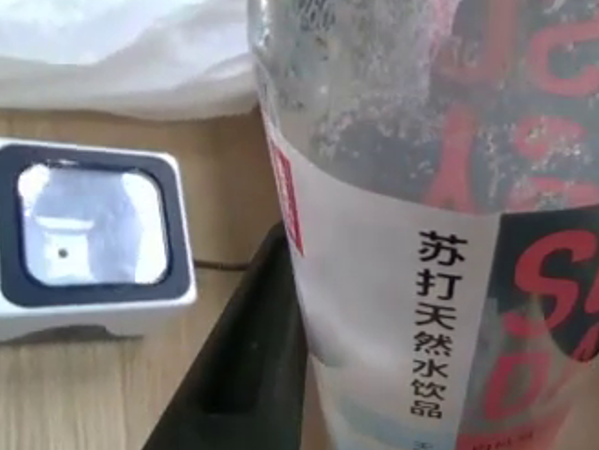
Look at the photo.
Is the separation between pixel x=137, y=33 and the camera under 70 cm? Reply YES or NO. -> YES
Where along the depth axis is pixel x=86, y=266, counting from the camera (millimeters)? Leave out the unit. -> 314
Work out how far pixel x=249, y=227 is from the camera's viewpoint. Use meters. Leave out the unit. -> 0.47
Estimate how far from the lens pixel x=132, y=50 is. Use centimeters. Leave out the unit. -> 38
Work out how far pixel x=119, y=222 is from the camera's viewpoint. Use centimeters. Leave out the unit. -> 33
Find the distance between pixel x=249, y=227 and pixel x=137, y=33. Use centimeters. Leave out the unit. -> 16
